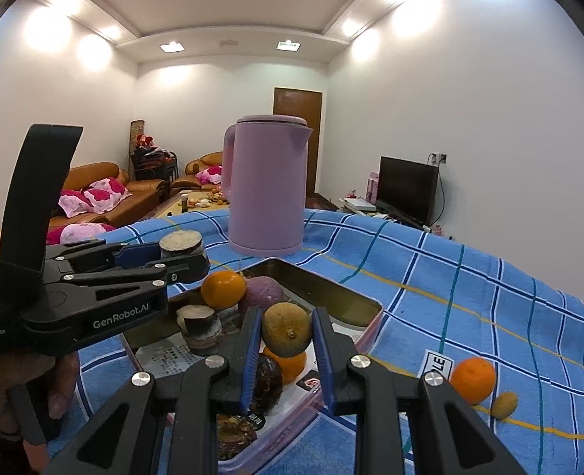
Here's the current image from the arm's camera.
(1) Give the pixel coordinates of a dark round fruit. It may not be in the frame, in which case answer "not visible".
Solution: (x=267, y=379)
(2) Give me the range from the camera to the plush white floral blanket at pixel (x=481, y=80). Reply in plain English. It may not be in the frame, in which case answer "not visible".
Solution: not visible
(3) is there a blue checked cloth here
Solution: Yes
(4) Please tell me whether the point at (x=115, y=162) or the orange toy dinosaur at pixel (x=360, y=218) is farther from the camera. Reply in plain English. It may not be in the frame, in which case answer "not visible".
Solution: not visible
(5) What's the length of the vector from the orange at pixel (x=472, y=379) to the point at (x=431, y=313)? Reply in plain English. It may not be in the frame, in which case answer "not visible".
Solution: Measured in 3D, the distance from the orange at pixel (x=472, y=379) to the point at (x=431, y=313) is 14.1 cm.
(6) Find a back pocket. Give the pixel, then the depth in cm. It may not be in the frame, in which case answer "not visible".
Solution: not visible
